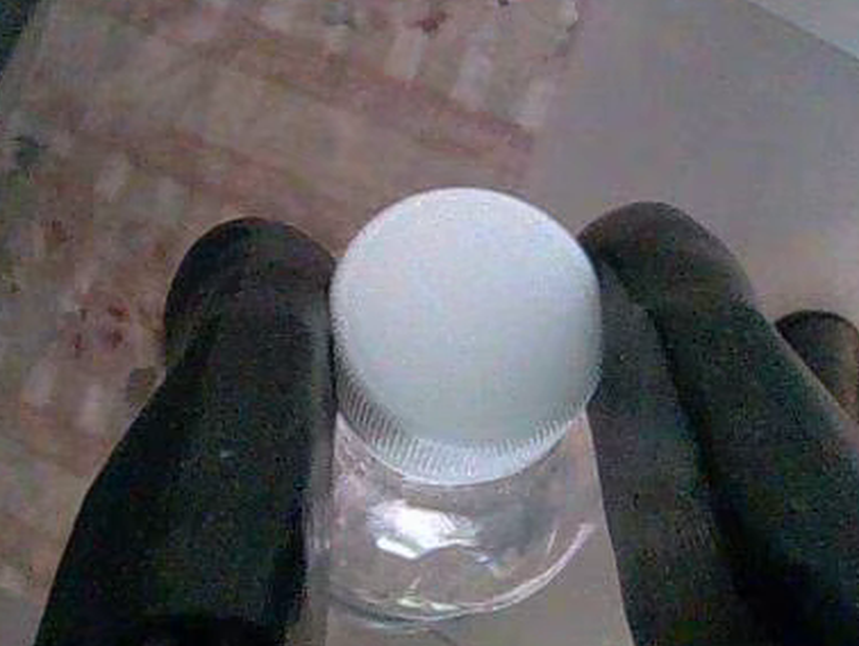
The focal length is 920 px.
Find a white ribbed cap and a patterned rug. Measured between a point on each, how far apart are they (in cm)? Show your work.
White ribbed cap: at (466, 301), depth ≈ 8.9 cm
Patterned rug: at (296, 37), depth ≈ 70.4 cm
Offset in the image plane ≈ 17.3 cm
Depth offset = 70.4 − 8.9 = 61.5 cm
Distance = √(offset in the image plane² + depth offset²) = √(17.3² + 61.5²) = 63.9 cm
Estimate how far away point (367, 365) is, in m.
0.09
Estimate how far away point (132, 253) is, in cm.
73.7
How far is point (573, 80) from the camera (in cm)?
65.7
